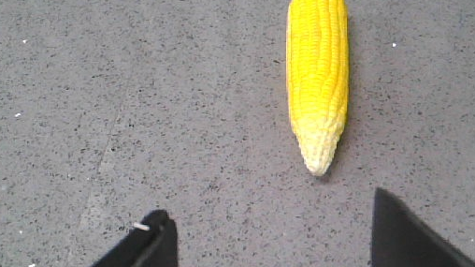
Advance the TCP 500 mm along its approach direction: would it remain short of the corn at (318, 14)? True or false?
False.
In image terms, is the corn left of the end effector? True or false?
False.
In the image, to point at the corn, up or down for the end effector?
up
